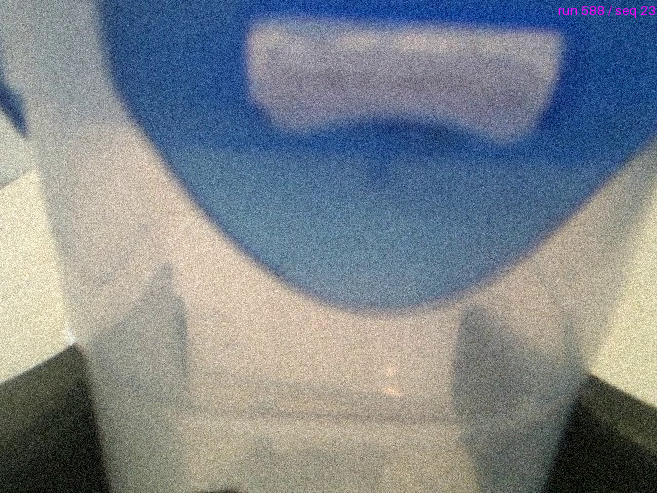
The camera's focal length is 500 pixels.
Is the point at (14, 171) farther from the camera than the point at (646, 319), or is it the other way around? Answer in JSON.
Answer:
{"answer": "point at (14, 171)"}
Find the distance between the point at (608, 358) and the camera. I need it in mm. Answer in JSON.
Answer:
{"answer_mm": 262}
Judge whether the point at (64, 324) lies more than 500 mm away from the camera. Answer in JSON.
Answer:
{"answer": false}
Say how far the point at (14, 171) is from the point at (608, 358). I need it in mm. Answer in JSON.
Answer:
{"answer_mm": 543}
